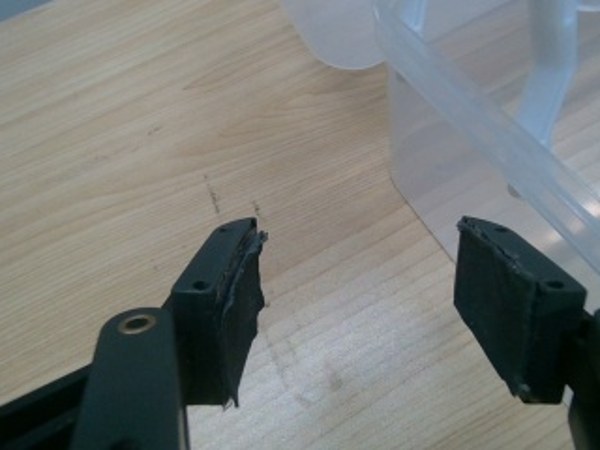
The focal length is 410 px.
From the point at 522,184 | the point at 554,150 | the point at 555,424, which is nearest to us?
the point at 522,184

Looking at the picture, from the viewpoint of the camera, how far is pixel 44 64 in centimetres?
33.1

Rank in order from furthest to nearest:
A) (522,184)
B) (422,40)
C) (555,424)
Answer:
(555,424), (422,40), (522,184)

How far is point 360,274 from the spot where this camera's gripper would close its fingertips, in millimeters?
94

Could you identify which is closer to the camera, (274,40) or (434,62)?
(434,62)

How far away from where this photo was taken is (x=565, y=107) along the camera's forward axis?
8.93 inches

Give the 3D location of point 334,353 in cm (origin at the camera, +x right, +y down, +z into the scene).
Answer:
(1.6, 6.0, 18.8)

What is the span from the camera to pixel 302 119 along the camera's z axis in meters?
0.257

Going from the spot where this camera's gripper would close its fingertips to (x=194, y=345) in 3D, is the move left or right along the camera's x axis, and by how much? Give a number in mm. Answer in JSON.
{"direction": "left", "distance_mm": 34}

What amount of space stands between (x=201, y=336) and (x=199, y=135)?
0.696ft

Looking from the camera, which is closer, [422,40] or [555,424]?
[422,40]

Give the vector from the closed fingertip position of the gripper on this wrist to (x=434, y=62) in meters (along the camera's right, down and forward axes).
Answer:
(0.027, -0.058, 0.011)

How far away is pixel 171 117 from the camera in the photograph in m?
0.278

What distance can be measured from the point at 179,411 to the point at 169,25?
0.340m

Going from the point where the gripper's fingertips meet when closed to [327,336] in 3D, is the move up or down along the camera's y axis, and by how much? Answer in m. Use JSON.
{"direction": "down", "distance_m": 0.045}

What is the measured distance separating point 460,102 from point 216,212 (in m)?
0.155

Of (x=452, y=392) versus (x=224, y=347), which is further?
(x=452, y=392)

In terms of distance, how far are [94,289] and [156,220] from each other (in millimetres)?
50

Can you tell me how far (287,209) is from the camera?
22.9 cm

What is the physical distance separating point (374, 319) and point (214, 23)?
257 millimetres

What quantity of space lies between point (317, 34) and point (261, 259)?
0.535 ft

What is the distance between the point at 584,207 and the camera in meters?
0.093

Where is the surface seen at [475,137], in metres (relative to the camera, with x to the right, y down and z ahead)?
(0.052, -0.026, 0.118)

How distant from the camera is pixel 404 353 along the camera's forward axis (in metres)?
0.182

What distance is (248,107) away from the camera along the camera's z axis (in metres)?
0.270

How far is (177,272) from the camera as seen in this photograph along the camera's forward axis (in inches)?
8.80

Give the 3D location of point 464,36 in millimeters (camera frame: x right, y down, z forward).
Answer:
(110, -127, 268)
